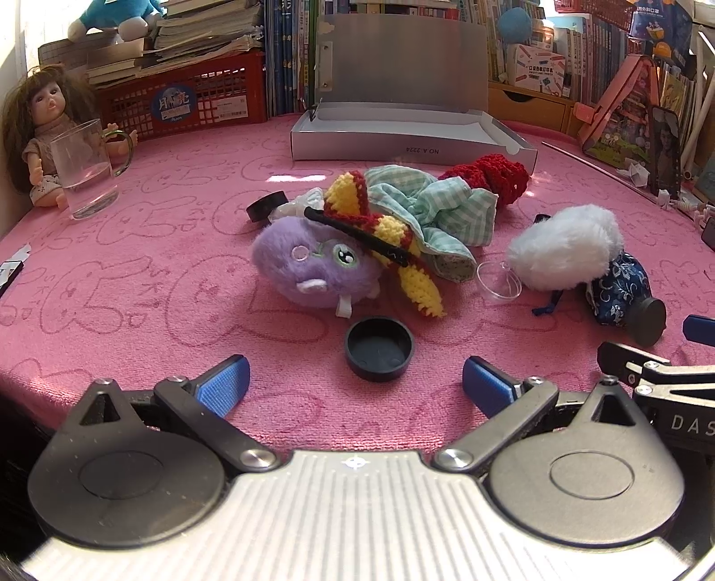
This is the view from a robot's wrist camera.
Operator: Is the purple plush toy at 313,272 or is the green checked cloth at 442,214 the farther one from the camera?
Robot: green checked cloth
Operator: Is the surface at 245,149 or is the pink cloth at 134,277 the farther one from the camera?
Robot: surface at 245,149
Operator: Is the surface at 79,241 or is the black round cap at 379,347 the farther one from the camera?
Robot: surface at 79,241
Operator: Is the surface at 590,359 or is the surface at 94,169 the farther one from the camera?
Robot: surface at 94,169
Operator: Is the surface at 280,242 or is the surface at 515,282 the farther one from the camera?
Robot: surface at 515,282
